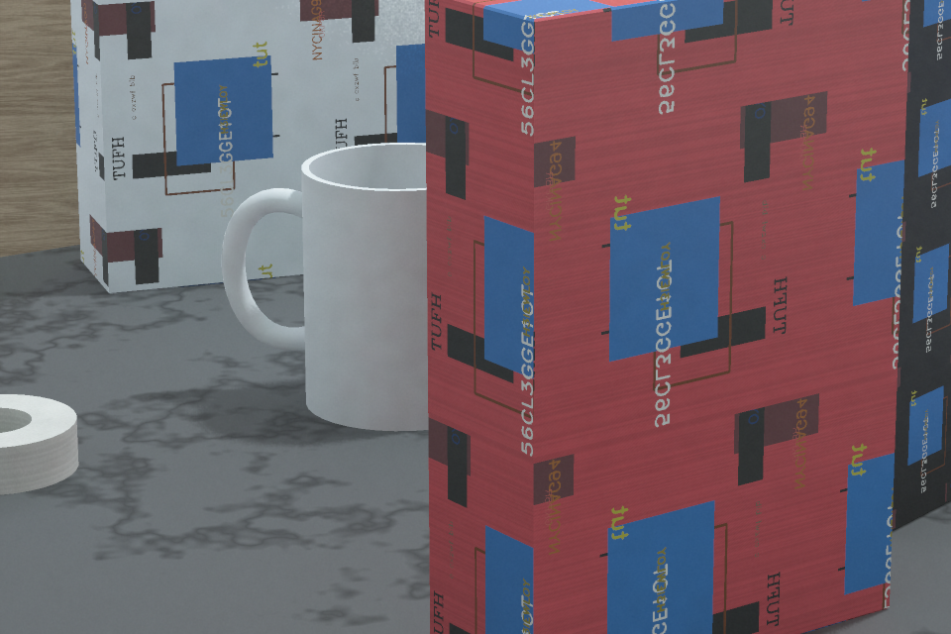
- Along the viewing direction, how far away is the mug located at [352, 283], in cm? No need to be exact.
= 133
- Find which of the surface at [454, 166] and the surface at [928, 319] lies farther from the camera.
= surface at [928, 319]
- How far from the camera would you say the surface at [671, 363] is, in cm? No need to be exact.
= 107
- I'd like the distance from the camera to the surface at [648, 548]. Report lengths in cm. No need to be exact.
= 108
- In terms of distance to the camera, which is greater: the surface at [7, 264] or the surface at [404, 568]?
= surface at [7, 264]
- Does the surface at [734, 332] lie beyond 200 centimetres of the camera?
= no
